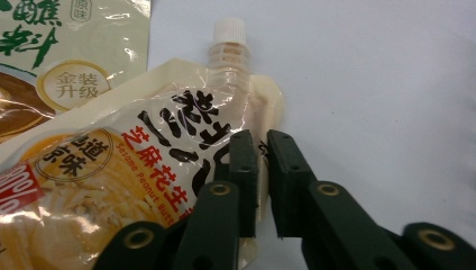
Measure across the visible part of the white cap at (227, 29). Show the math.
Actual span ≈ 1.8 cm
Opposite edges: (214, 29), (244, 31)
Apparent span = √((244 - 214)² + (31 - 29)²) = 30 px
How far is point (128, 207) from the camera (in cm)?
6.9
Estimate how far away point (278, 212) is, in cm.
7.9
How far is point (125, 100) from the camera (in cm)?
9.3
